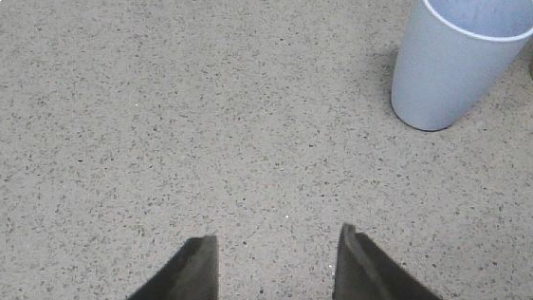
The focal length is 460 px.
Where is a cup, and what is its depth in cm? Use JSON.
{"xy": [475, 16], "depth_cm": 33.9}
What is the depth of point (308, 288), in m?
0.288
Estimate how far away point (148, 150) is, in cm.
33.4
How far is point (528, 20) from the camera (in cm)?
30.0
